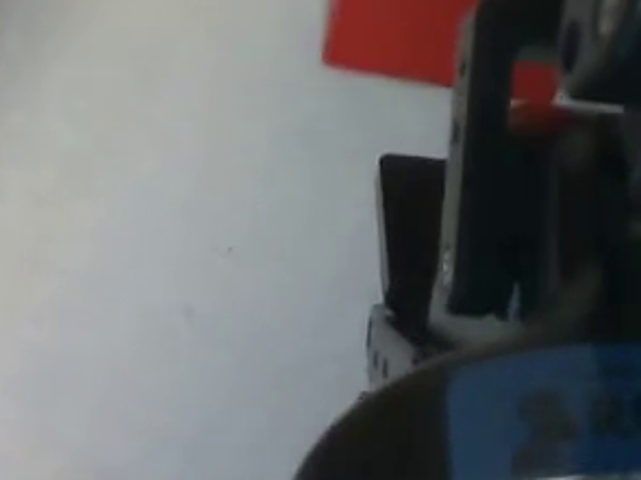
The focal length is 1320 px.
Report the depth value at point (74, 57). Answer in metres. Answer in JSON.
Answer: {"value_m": 0.326}
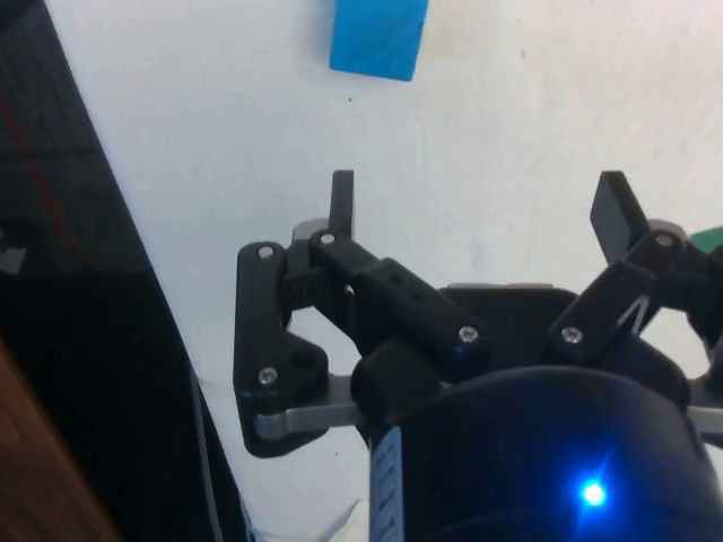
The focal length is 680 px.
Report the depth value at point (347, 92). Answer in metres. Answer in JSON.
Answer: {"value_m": 0.451}
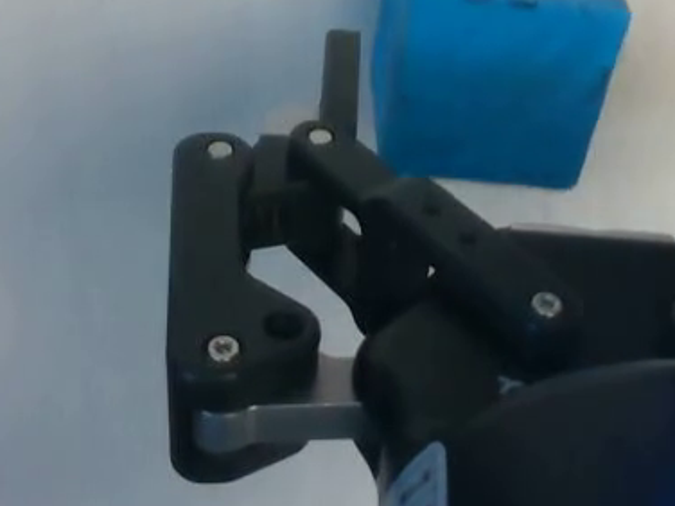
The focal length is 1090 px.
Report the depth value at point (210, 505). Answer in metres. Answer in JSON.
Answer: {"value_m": 0.408}
